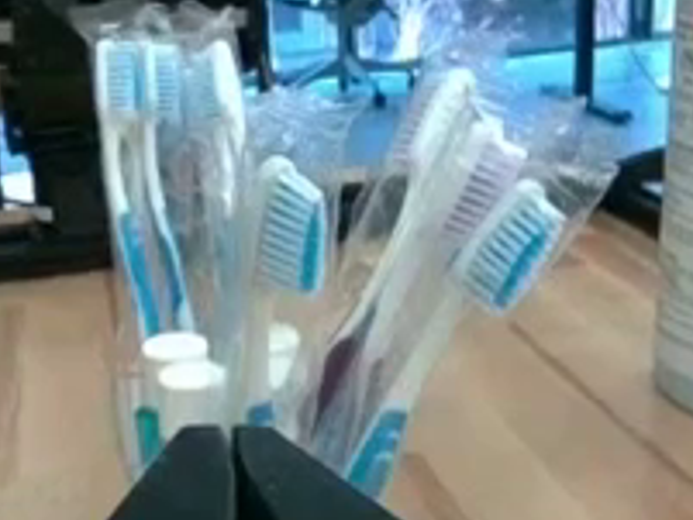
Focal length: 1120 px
As far as I can tell, pixel 408,445 is 19.8 inches from the camera.
As far as I can tell, pixel 501,167 is 11.0 inches from the camera.
As far as I can tell, pixel 425,466 is 19.1 inches from the camera.
As far as I can tell, pixel 587,36 is 186.4 inches from the camera.
As far as I can tell, pixel 605,514 is 17.7 inches from the camera.
As far as I can tell, pixel 229,490 is 3.5 inches from the camera.
